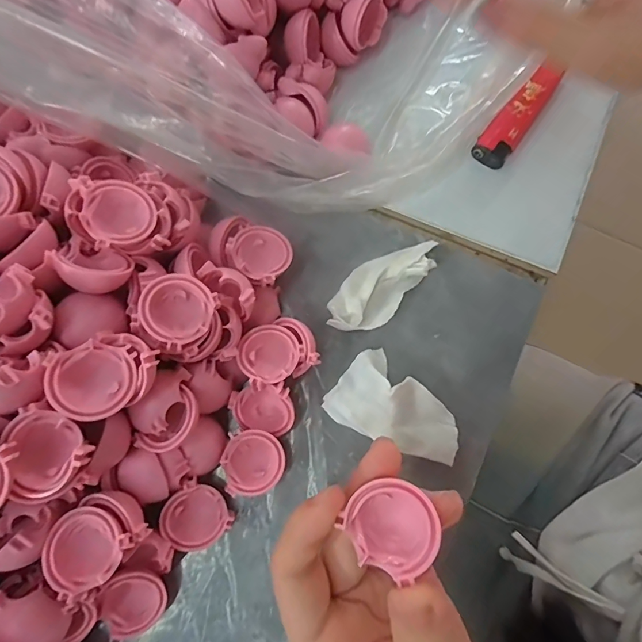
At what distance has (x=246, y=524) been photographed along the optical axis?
0.650 feet

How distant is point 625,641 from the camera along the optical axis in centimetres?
24.9

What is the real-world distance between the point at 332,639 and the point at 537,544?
242 mm

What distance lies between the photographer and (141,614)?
0.606 feet

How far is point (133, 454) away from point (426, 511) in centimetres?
12.6

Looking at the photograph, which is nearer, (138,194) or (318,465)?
(138,194)

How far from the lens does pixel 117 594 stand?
0.584ft

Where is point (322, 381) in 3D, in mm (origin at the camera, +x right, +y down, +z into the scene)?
(1, 32, 216)

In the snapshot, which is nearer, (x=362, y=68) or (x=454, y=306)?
(x=454, y=306)

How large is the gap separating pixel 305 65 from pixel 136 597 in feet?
0.92

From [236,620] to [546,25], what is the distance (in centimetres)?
29.4

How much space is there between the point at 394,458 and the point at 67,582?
0.435ft

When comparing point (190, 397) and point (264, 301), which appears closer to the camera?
point (190, 397)

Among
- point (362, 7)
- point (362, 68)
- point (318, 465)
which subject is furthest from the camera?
point (362, 68)

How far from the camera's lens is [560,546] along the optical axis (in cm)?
30.0

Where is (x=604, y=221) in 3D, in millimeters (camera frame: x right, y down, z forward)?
(720, -254, 1038)

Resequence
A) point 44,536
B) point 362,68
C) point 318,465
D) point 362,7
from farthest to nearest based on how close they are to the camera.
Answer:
point 362,68 > point 362,7 > point 318,465 > point 44,536

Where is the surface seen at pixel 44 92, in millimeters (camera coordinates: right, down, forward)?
(-125, -103, 184)

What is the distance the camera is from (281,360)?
0.657ft

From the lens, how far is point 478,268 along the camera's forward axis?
226mm

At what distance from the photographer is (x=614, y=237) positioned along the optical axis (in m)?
1.05

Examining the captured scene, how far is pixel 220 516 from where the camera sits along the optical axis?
0.631ft

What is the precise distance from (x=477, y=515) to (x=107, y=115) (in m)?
0.40
